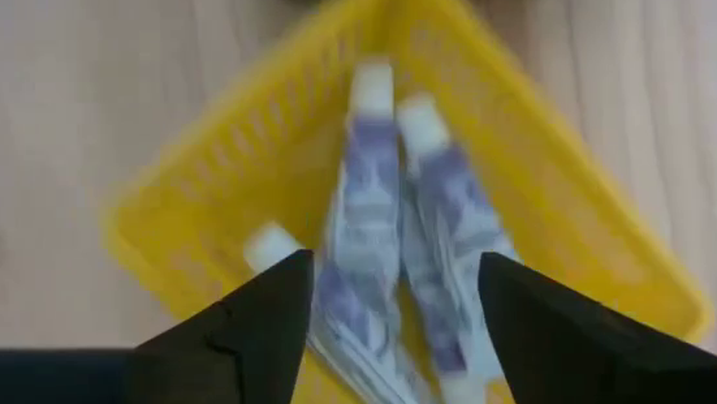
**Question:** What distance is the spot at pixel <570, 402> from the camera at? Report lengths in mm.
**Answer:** 68 millimeters.

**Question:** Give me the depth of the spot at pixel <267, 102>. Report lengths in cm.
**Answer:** 12.4 centimeters.

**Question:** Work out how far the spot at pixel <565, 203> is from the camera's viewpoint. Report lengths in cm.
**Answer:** 14.9 centimeters.

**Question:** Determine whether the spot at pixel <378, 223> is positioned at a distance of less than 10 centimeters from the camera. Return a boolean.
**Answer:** False

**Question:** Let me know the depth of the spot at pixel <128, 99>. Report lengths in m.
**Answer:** 0.154 meters.

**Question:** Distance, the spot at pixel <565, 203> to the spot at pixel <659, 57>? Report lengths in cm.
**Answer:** 10.5 centimeters.

